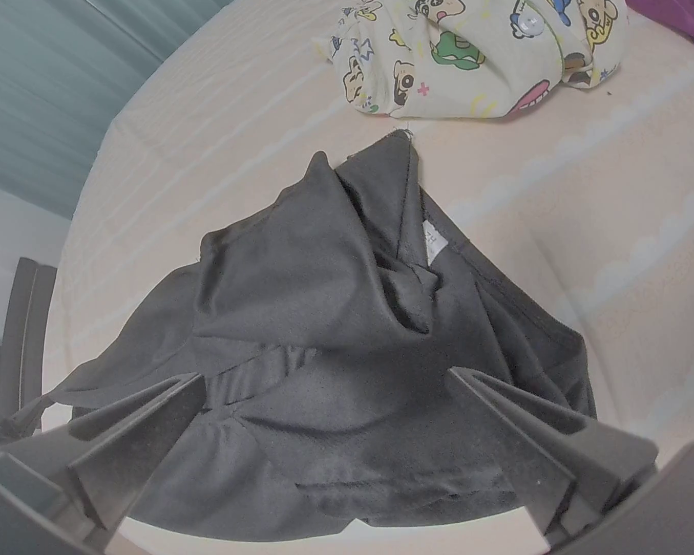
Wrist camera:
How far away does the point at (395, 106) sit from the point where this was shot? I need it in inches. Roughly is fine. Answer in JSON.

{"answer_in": 7}

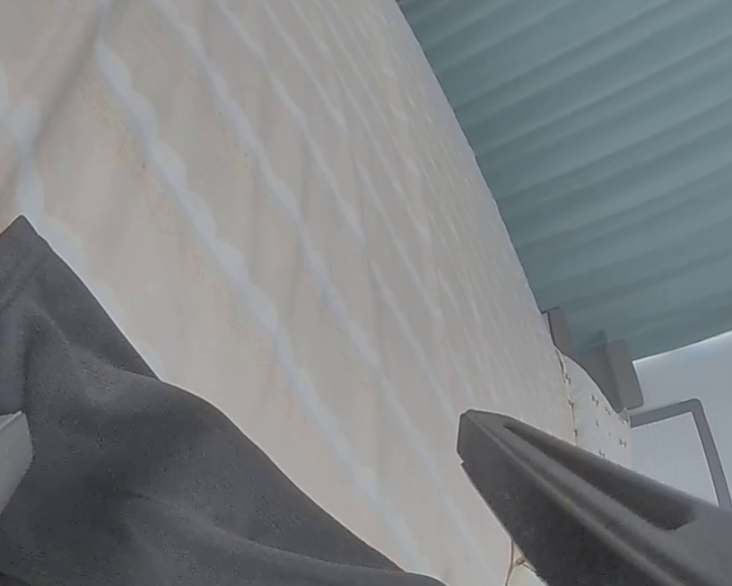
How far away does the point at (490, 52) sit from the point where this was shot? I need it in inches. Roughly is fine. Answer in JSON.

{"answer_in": 54}

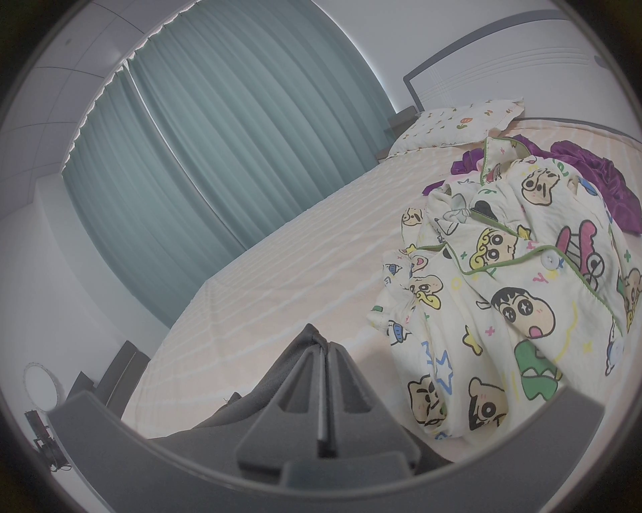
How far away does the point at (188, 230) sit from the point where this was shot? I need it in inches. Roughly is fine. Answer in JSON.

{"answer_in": 51}

